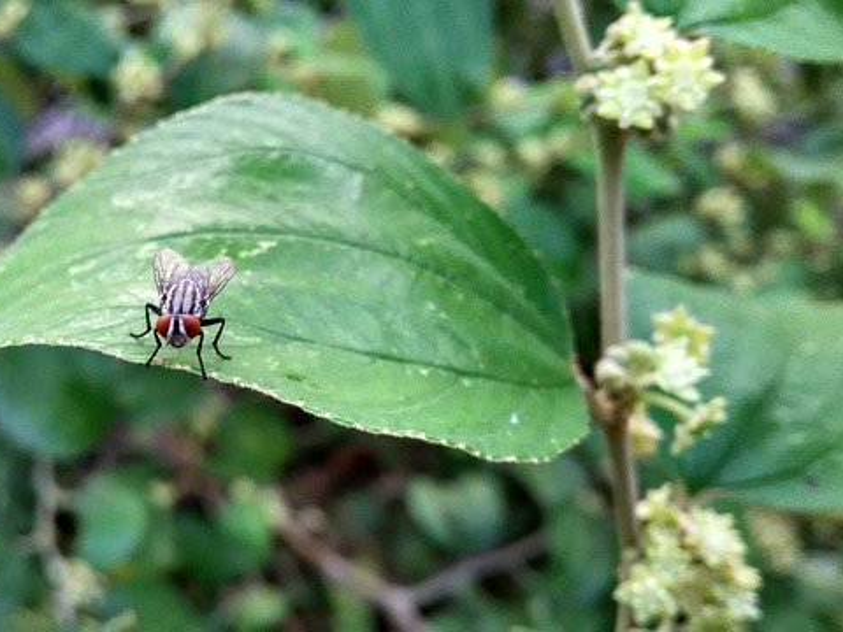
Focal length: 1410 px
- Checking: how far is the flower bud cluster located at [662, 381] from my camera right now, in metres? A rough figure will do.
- Roughly 0.14 metres.
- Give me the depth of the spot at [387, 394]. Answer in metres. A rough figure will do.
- 0.12 metres from the camera.
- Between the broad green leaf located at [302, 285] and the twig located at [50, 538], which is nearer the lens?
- That would be the broad green leaf.
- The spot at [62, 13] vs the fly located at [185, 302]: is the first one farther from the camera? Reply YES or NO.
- YES.
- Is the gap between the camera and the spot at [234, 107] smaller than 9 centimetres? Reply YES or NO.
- NO.
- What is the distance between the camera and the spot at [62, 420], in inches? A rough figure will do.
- The depth is 10 inches.
